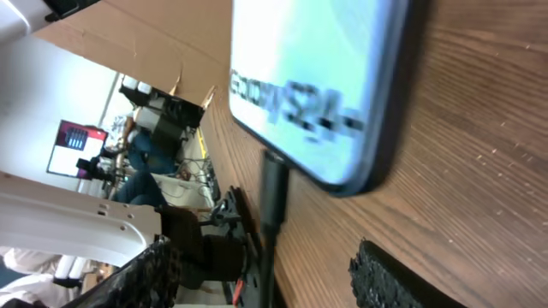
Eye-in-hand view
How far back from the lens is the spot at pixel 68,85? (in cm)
372.5 cm.
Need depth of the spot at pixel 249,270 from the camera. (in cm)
Estimated at 38.5 cm.
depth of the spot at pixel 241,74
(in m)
About 0.086 m.
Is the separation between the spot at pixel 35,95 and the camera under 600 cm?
yes
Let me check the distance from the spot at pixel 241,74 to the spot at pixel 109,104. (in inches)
About 180.6 in, straight-line.
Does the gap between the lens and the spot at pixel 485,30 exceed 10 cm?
yes
